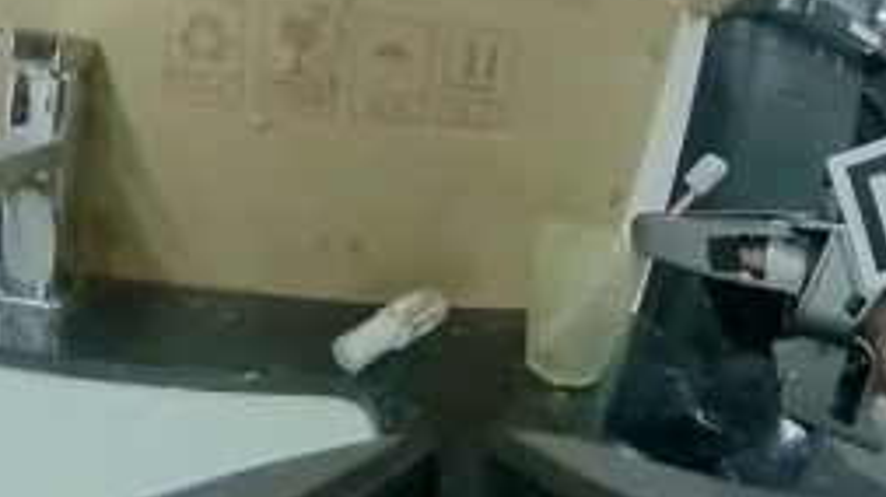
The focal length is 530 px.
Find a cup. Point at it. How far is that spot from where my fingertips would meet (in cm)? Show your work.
Where the fingertips would meet: pixel (482, 431), depth ≈ 11.0 cm
Cup: pixel (576, 295), depth ≈ 33.2 cm
Ahead = object depth - fingertip depth = 33.2 - 11.0 = 22.2 cm
Right of the fingertips ≈ 7.6 cm
Down from the fingertips ≈ 1.6 cm
Straight-line distance = √(ahead² + right² + down²) = √(22.2² + 7.6² + 1.6²) = 23.5 cm
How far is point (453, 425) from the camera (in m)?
0.276
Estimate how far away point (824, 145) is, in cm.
94.5
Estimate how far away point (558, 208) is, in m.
0.410
